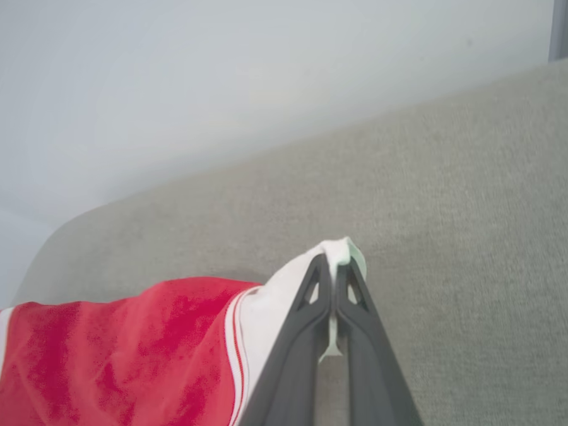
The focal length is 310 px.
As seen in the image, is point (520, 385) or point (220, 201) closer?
point (520, 385)

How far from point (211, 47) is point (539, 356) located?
0.514 meters

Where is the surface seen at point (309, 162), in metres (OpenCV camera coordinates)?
(0.030, -0.058, 0.362)

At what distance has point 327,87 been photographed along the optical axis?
49.5 centimetres

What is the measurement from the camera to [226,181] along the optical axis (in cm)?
43.0

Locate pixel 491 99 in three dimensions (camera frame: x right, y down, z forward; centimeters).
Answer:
(20.3, -11.2, 27.8)

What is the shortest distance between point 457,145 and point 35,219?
3.915ft

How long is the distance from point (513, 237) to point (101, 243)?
55.4 centimetres

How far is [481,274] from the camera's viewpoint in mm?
202

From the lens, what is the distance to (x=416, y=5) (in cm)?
37.5

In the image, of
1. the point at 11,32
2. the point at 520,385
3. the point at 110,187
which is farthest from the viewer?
the point at 110,187

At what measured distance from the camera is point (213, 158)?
67.6cm

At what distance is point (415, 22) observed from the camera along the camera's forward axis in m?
0.392

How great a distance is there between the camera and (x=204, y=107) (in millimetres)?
565

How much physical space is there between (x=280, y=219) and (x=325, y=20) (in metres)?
0.283

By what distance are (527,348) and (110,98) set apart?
2.170 feet

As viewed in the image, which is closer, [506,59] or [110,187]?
[506,59]

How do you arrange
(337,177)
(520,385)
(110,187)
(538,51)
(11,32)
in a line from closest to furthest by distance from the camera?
(520,385) < (337,177) < (538,51) < (11,32) < (110,187)

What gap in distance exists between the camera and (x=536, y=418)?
0.508 feet

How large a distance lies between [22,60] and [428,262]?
65.7cm

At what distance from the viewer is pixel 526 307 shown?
18.0 centimetres

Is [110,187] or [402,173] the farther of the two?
[110,187]

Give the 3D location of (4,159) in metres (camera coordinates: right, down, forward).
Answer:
(-0.623, -0.119, 0.769)
